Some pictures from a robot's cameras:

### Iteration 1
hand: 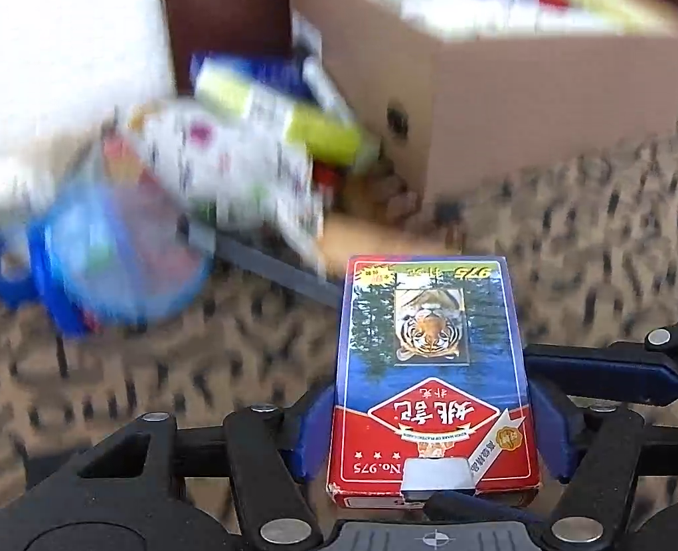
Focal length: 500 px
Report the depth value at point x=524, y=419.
12.5 cm
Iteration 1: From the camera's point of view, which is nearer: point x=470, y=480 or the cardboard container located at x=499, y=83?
point x=470, y=480

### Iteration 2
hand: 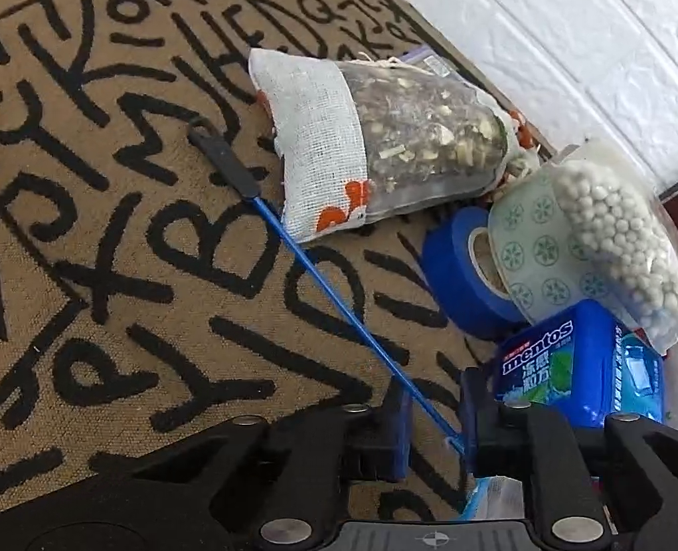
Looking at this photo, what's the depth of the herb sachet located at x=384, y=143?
17.3 cm
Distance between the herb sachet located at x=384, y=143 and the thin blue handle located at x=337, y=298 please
5.8 cm
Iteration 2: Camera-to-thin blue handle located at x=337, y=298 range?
17.2 cm
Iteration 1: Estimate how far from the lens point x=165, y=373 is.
24.4 cm
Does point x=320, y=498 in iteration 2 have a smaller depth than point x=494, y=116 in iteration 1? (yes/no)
yes
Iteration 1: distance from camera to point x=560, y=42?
26.0 cm
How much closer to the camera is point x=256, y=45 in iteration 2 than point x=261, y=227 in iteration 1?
5.2 cm
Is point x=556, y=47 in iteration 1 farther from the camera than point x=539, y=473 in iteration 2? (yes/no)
yes
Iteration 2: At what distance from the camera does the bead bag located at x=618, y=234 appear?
14.1 cm
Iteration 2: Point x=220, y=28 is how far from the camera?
21.3 cm
